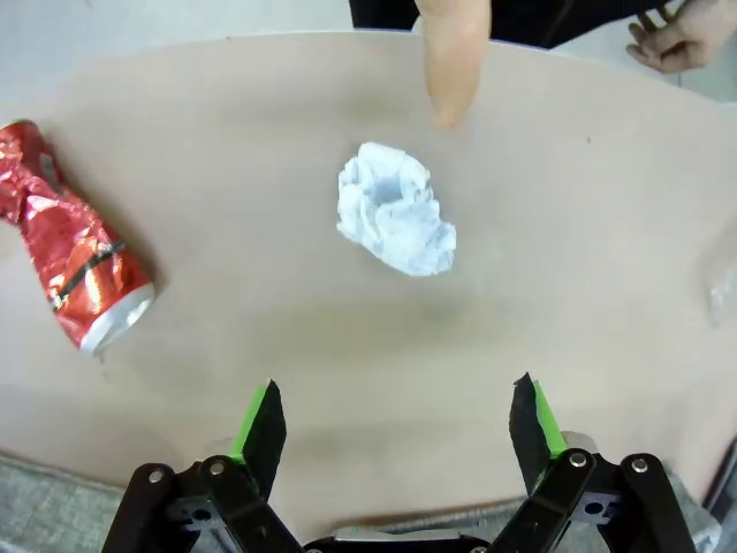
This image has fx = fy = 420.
The camera is separated from the spot at (46, 302) by 20.1 cm.
From the lens, the paper ball at (394, 225) is about 17.3 cm away.
The distance between the lens and the spot at (458, 368) is 22.1 cm.
The estimated depth of the spot at (157, 72) from the camera is 17.8 cm.
The camera is separated from the spot at (433, 460) by 23.4 cm.
